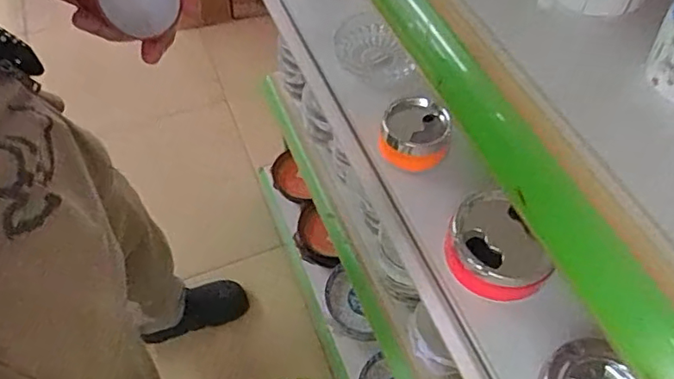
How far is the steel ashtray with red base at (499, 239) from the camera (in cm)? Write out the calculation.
Edges: (460, 203), (528, 297)
True size: about 12.3 cm
Size in pixels = sqrt((528 - 460)^2 + (297 - 203)^2) = 116 px
Focal length: about 550 px
Distance = focal length * true size / size in pixels = 550 * 12.3 / 116 = 58.3 cm
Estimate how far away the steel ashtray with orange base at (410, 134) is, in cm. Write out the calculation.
Edges: (414, 96), (414, 172)
True size: about 9.4 cm
Size in pixels = 172 - 96 = 76 px
Distance = focal length * true size / size in pixels = 550 * 9.4 / 76 = 68.0 cm
